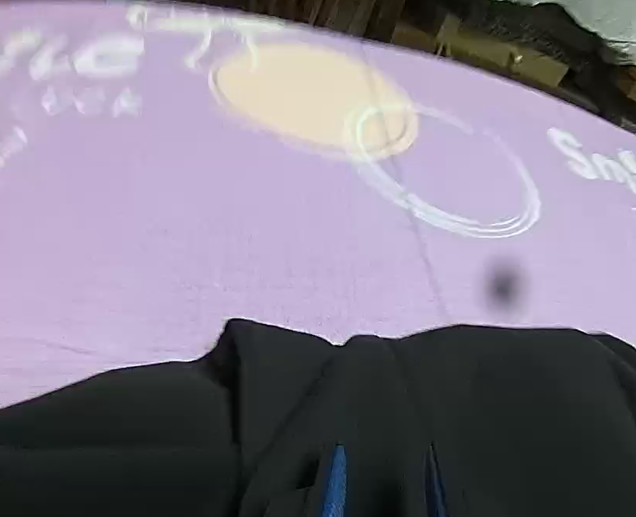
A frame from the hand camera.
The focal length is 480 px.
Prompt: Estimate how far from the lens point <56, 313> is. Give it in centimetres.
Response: 17.7

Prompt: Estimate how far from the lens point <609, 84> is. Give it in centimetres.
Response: 100.6

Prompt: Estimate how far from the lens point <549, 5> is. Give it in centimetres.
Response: 89.1

